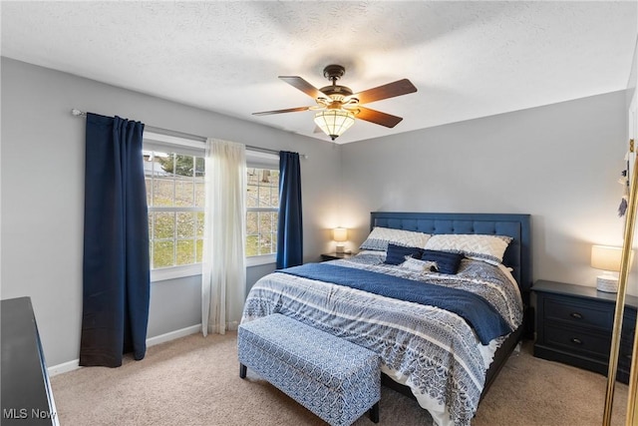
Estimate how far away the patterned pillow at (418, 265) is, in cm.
296.7
